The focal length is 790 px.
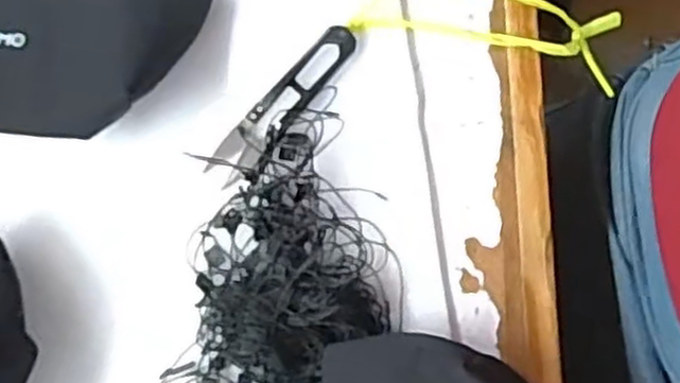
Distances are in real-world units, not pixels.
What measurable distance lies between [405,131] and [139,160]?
144 millimetres

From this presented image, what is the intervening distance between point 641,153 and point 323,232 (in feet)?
0.606

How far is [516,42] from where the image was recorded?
41.0 centimetres

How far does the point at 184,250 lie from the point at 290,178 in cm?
6.8

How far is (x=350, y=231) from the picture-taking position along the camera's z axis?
40.0 centimetres

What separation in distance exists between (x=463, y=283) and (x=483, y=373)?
0.062 meters

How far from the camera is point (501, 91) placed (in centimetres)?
41.3

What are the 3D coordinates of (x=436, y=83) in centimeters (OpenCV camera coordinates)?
(5.3, -5.9, 42.2)

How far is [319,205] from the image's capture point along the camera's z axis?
0.407 meters

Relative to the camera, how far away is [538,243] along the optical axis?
40.5 centimetres

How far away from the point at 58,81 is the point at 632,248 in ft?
1.041

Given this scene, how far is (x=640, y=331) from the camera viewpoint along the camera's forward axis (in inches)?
16.90

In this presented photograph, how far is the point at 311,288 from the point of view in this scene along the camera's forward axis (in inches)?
15.64

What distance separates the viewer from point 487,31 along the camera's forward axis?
0.415 metres

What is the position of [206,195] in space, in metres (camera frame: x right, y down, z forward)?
(-0.067, 0.001, 0.432)

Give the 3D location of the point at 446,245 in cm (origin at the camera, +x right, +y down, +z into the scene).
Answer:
(5.6, 2.8, 41.0)

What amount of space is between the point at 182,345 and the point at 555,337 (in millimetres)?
186

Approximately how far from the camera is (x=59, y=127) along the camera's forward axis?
16.56 inches
